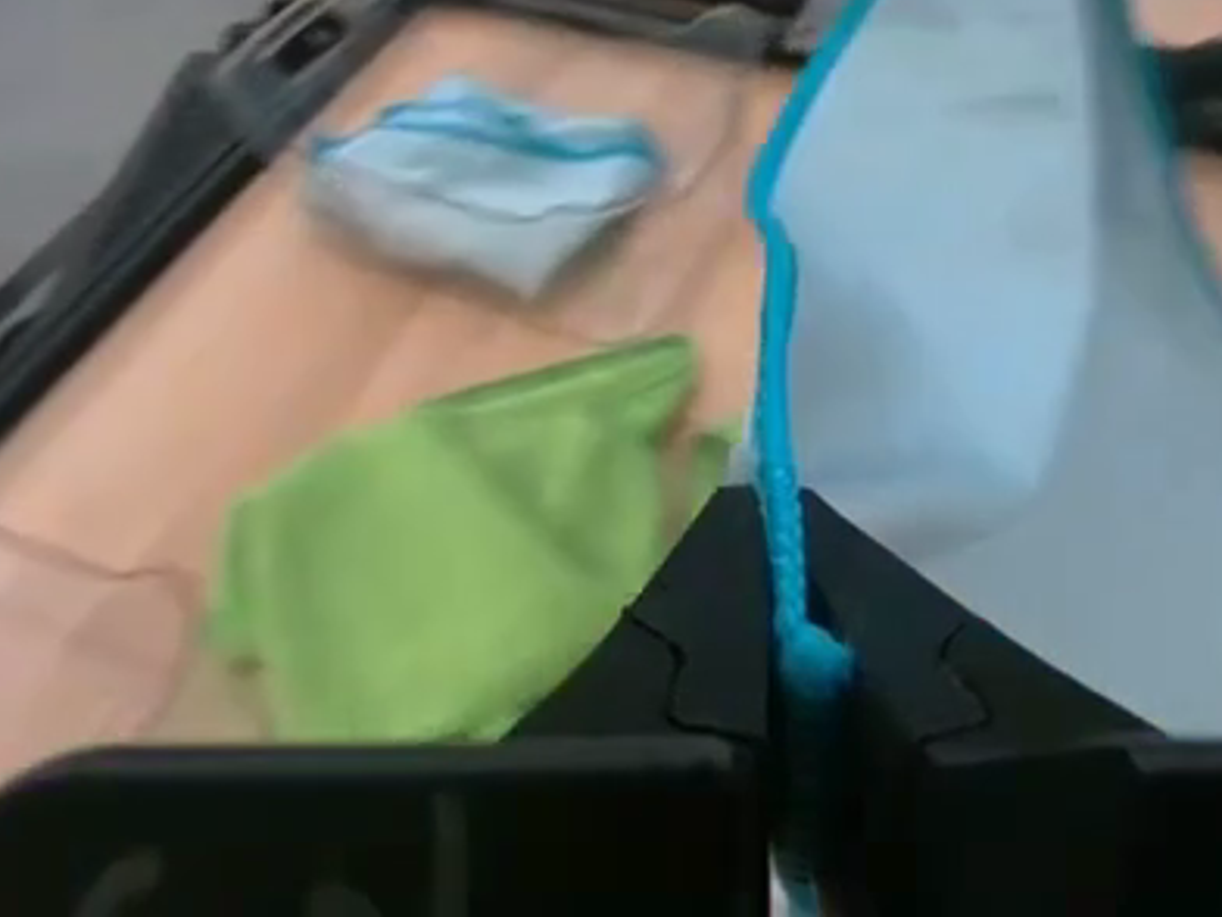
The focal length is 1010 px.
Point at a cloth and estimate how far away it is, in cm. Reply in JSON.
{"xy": [475, 182], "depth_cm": 56.7}
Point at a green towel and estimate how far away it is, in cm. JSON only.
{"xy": [441, 556], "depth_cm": 41.2}
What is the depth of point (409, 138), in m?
0.576
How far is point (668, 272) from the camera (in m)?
0.561
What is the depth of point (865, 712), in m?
0.069
